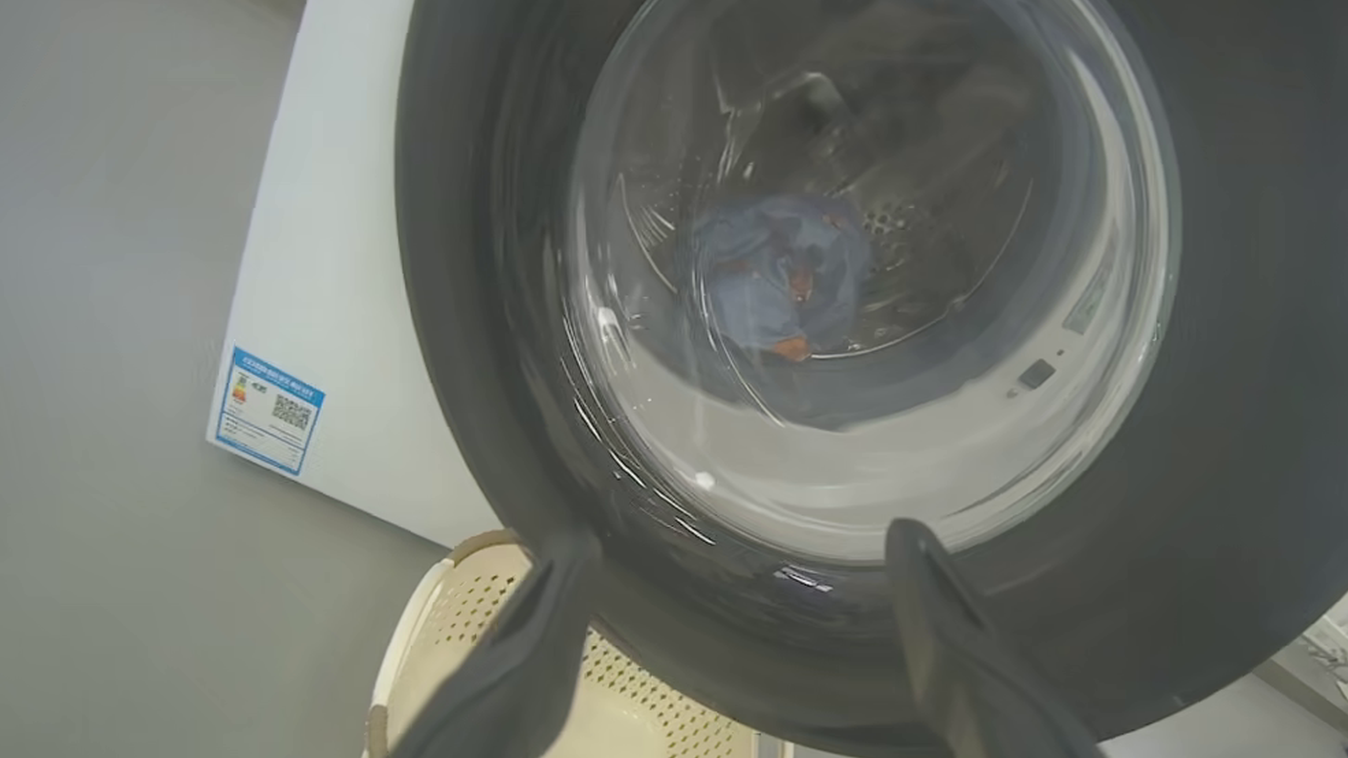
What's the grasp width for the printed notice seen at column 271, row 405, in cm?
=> 7 cm
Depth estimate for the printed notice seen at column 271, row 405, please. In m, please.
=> 0.50 m
